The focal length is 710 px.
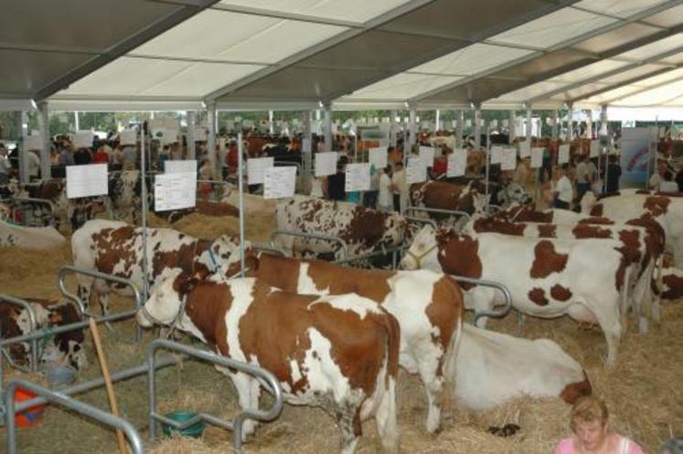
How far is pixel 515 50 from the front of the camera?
17.5m

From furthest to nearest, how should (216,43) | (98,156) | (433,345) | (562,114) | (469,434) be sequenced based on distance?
(562,114)
(98,156)
(216,43)
(433,345)
(469,434)

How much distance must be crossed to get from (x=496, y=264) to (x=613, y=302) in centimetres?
133

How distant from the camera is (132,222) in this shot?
15031mm

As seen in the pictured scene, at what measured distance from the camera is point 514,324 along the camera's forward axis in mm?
9102

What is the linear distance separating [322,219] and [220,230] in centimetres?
201

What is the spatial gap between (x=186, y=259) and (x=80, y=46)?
4.45m

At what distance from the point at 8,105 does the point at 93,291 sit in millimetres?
4789

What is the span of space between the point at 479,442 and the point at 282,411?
6.66 ft

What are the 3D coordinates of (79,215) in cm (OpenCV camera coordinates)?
(-513, -22, 1390)

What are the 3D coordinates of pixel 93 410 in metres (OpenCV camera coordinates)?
(-1.19, 0.88, 3.42)

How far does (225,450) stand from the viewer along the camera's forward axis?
4203mm

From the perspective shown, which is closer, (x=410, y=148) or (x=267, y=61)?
(x=267, y=61)

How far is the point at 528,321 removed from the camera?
9188mm

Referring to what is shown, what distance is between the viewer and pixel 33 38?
10.2 meters

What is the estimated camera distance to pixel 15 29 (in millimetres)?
9695

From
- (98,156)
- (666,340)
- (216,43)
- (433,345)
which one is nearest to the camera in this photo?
(433,345)

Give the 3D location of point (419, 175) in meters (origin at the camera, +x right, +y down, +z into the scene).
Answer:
(1.25, -0.83, 11.47)

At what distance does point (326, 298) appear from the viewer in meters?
5.32

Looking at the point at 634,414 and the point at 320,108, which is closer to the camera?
the point at 634,414

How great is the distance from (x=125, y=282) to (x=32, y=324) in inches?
41.7

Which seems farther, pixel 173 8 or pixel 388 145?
pixel 388 145

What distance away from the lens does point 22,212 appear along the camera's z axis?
14.0 meters
